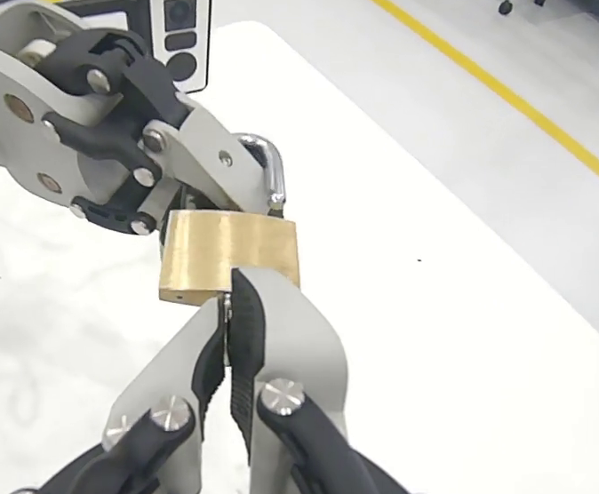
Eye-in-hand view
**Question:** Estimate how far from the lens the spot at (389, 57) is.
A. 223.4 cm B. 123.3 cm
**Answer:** A

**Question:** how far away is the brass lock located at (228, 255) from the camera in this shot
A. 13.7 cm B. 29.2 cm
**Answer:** A

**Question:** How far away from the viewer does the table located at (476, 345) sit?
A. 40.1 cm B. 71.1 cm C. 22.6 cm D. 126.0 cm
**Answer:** A

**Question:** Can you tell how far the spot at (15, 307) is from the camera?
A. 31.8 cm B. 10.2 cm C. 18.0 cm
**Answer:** A

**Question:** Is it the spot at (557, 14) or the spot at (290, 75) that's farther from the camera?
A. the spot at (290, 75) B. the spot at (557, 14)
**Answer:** B

